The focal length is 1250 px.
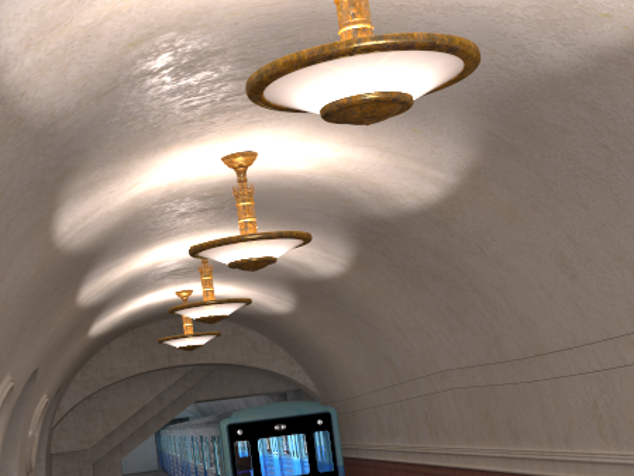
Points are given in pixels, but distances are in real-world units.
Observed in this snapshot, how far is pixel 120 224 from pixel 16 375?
3.21 metres

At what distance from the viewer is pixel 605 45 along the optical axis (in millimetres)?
6723

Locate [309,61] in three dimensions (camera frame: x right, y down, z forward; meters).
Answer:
(-0.03, -0.70, 4.96)

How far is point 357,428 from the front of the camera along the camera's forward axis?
21.8 meters

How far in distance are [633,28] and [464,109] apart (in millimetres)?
2083

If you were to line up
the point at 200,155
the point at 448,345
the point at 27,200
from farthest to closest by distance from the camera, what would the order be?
1. the point at 448,345
2. the point at 200,155
3. the point at 27,200

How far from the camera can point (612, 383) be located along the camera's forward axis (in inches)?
405

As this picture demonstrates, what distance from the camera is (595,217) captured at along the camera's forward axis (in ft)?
29.1

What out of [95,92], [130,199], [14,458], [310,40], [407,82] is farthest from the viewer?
[14,458]

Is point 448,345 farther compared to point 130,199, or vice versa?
point 448,345

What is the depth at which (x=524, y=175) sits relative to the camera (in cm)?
907

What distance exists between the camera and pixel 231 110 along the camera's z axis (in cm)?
866

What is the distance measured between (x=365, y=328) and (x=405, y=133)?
27.3 feet

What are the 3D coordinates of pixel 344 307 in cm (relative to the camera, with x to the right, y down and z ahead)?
(37, 96, 1720)

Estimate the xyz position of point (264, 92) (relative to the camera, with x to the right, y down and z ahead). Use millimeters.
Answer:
(-227, -621, 5346)

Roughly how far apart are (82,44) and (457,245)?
6218 mm

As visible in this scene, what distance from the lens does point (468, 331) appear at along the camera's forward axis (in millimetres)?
13321

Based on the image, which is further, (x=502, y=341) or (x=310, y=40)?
(x=502, y=341)

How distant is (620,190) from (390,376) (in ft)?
32.5

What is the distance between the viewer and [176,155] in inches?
378

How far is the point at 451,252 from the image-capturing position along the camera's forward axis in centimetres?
1184

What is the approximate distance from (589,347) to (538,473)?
8.04ft

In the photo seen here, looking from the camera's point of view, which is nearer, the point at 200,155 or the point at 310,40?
the point at 310,40
